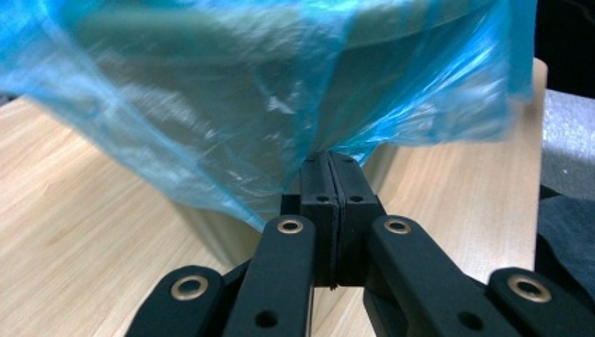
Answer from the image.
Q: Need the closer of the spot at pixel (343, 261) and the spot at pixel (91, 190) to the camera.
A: the spot at pixel (343, 261)
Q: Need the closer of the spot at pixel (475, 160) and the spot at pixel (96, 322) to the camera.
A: the spot at pixel (96, 322)
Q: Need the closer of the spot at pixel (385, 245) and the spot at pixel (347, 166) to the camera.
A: the spot at pixel (385, 245)
